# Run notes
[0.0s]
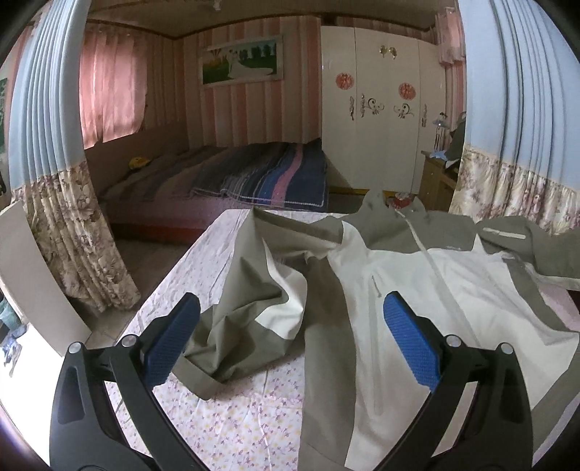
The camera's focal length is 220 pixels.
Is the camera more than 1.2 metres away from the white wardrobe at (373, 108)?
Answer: Yes
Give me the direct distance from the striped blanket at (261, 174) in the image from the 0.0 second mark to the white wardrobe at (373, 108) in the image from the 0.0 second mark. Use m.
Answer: About 1.66 metres
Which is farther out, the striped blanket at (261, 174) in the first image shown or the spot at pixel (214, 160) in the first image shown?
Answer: The spot at pixel (214, 160) in the first image shown
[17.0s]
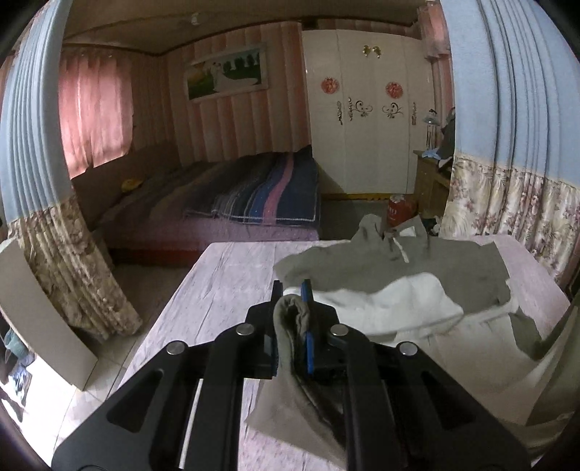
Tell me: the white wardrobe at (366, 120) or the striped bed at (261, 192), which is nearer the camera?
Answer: The striped bed
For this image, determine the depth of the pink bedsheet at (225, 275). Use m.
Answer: About 0.50 metres
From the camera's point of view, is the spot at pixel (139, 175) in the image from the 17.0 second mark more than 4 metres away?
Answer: No
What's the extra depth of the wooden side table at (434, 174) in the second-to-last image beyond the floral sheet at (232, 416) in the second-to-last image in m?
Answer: About 1.51 metres
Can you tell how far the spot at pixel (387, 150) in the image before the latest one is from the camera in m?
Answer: About 2.41 metres
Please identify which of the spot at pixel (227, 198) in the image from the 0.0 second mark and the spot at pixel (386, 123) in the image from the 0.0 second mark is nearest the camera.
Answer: The spot at pixel (227, 198) in the image from the 0.0 second mark
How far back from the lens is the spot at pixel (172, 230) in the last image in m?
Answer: About 1.51 metres
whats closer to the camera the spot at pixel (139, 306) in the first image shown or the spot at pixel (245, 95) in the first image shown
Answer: The spot at pixel (139, 306) in the first image shown
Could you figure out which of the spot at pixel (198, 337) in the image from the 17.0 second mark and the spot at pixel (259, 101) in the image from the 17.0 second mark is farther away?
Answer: The spot at pixel (259, 101) in the image from the 17.0 second mark
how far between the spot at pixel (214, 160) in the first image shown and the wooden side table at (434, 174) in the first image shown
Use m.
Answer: About 2.20 metres
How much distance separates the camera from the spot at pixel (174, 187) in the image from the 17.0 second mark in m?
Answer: About 2.02 metres
